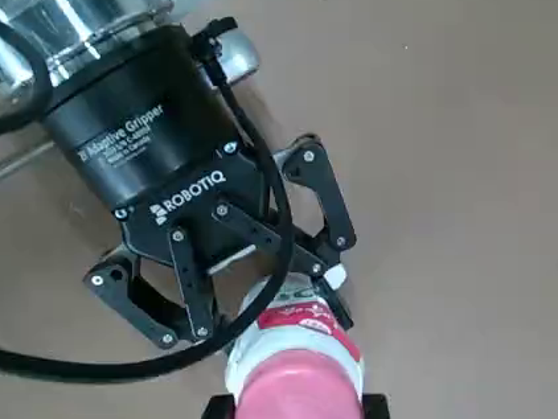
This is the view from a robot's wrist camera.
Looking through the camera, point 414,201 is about 14.2 inches away.
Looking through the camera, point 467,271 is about 14.1 inches away.
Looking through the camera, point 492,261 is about 14.1 inches away.
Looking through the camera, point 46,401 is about 13.4 inches away.
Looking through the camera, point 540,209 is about 14.3 inches away.
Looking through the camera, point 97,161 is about 8.3 inches away.
